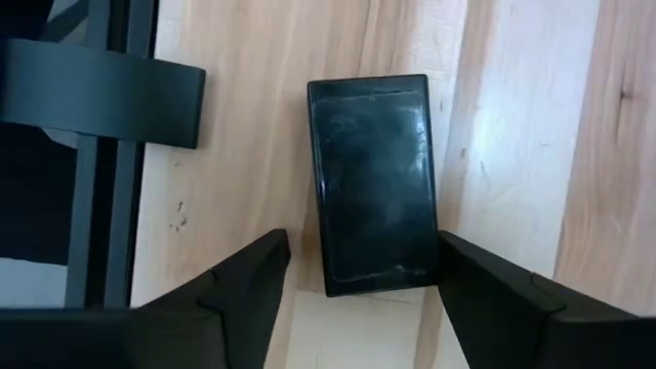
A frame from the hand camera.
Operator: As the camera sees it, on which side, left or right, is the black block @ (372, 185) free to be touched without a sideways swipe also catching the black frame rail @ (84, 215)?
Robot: right
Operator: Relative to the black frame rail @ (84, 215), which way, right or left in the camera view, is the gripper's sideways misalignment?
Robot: right
